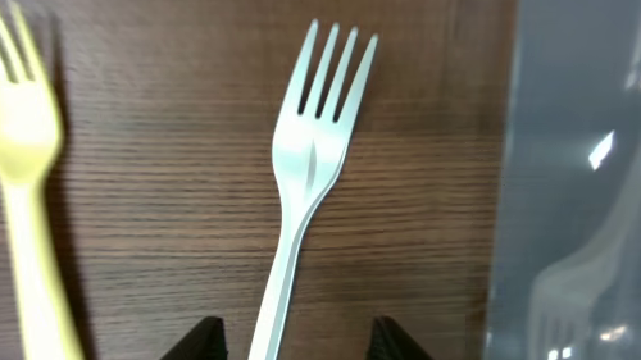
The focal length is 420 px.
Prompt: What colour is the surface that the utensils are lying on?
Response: Brown

Prompt: How far back from the lens is the yellow fork at (x=19, y=214)? I need it in mm. Tell me briefly.
Response: Maybe 138 millimeters.

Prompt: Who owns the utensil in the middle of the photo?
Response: Can't tell from the photo

Prompt: How far into the scene is the spot at (x=69, y=121), counting from the camera? I need it in mm. Tell me briefly.
Response: 142 millimeters or so.

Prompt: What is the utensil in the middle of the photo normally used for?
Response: Eating food

